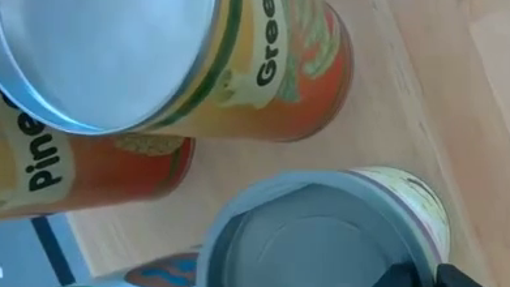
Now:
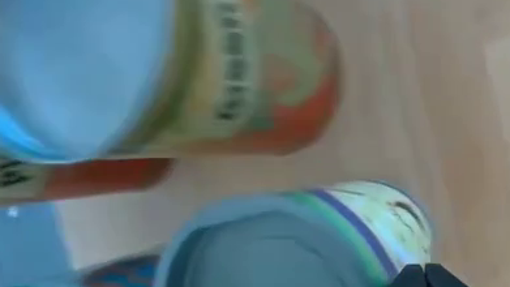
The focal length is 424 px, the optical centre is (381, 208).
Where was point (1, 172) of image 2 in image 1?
[31, 175]
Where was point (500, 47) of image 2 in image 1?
[486, 24]
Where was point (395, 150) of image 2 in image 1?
[396, 137]
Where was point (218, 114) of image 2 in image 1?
[256, 77]
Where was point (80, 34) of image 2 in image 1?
[126, 1]
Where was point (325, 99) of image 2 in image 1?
[340, 74]
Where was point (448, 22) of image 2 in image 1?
[432, 7]
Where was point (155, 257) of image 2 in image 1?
[187, 254]
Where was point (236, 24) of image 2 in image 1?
out of view
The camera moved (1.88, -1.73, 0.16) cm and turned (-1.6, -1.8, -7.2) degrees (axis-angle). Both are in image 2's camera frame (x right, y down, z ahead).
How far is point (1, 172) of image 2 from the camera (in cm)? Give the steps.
Same point in image 1: (31, 175)
Lens distortion: too large to triangulate
Depth ≈ 13.9 cm
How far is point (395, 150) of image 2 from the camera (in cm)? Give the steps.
Same point in image 1: (396, 137)
Lens distortion: small
With the camera's turn undone = (396, 137) rotated by (1.6, 1.8, 7.2) degrees = (419, 128)
Shift in x = 419 - 395 = 24 px
Pixels from centre = 419 - 381 = 38 px
Depth = (focal length × move right - pixels from centre × move ahead) / shift = (424 × 1.88 - 38 × 0.16) / 24 = (797.12 - 6.08) / 24 = 791.04 / 24 = 33.0 cm
